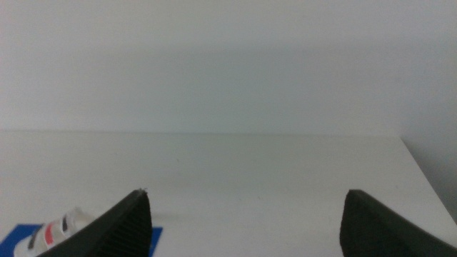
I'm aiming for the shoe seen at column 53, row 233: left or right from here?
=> For the shoe seen at column 53, row 233, it's left.
